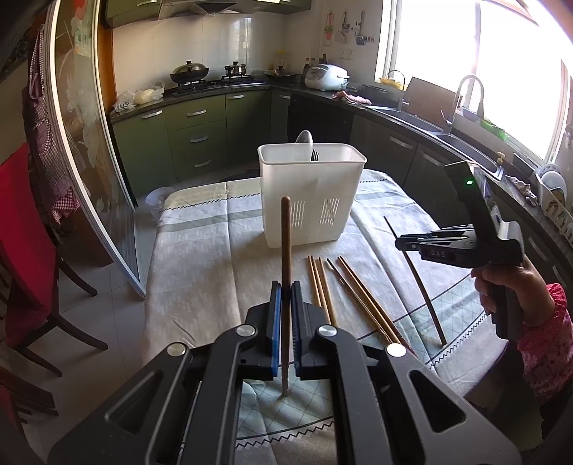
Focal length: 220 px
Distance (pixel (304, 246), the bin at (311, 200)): 98 mm
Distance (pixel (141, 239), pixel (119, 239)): 426 mm
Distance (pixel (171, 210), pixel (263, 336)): 432 mm
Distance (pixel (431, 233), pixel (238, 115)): 1708 mm
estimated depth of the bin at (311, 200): 306 mm
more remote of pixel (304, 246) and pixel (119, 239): Pixel (119, 239)
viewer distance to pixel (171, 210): 431 mm
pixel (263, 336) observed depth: 80 mm
